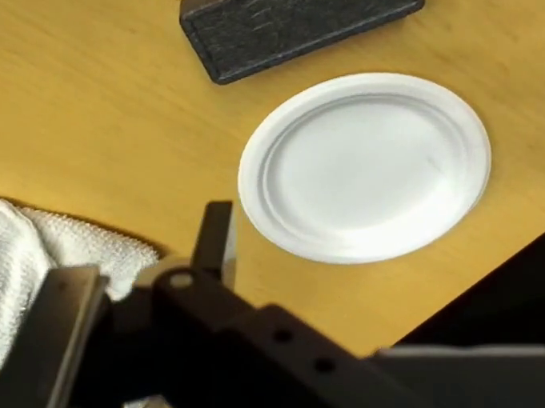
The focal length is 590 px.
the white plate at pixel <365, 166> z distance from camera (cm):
41.1
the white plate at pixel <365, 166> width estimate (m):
0.173
